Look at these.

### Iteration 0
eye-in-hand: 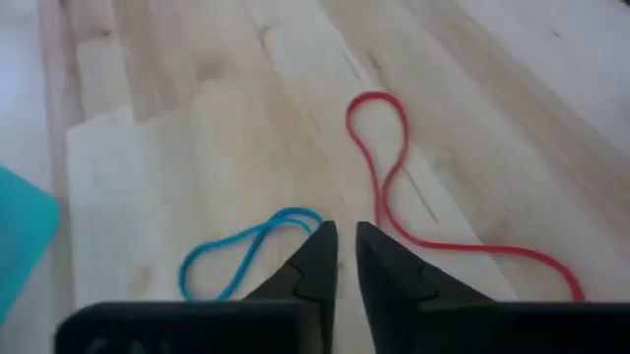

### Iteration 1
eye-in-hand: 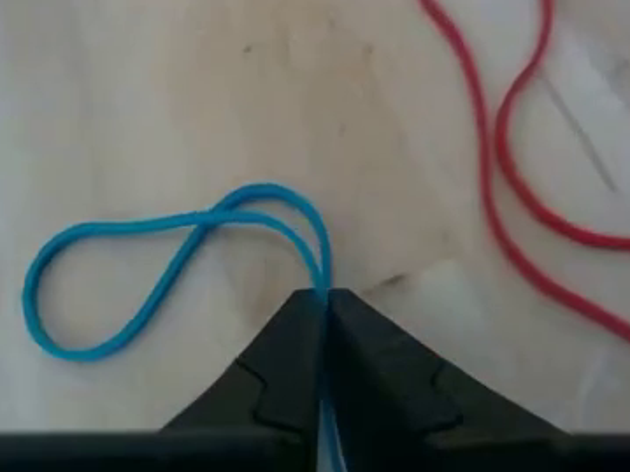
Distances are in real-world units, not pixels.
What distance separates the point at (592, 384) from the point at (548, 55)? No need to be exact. Around 3 inches.
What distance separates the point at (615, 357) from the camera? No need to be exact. Around 4 inches.
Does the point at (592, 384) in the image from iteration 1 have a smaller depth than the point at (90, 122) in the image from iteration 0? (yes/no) Yes.
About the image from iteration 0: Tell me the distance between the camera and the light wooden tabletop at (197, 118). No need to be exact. Around 7 inches.
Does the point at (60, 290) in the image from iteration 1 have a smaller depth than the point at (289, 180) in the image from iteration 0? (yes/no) Yes.
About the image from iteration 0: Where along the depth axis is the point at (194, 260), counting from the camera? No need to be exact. Around 6 inches.
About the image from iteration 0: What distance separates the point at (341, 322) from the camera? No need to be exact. Around 5 inches.
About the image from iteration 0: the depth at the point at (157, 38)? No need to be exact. Around 8 inches.
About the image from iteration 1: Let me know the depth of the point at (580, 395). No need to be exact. Around 4 inches.
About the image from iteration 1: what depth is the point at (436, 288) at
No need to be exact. Around 4 inches.
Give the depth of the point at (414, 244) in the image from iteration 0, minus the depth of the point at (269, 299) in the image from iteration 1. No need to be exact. 1 inch.
